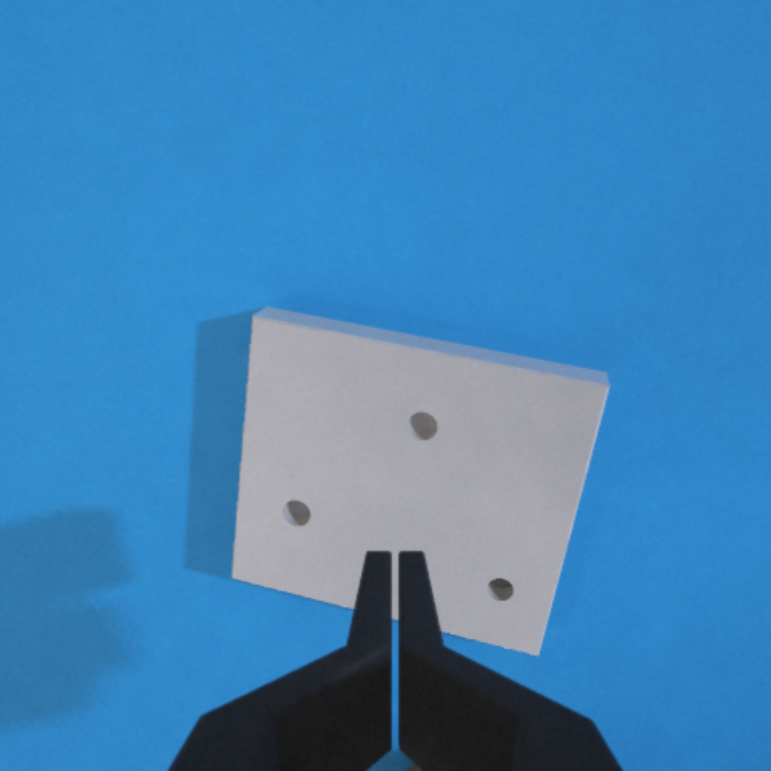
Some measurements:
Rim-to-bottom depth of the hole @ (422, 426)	3mm
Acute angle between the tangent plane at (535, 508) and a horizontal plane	0°
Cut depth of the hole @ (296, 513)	4mm
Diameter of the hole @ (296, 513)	6mm
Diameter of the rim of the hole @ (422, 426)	6mm
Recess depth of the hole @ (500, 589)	5mm
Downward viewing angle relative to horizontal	68°
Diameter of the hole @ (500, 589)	5mm
